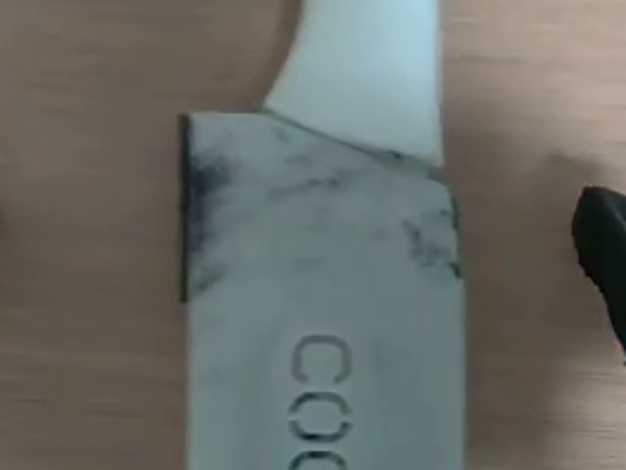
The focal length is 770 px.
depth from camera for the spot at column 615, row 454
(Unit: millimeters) 160 millimeters
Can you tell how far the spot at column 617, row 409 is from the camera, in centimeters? 15.9 centimeters
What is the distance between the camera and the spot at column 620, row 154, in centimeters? 16.2 centimeters
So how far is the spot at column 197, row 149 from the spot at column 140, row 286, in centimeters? 3.6 centimeters
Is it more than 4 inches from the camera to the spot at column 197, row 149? Yes
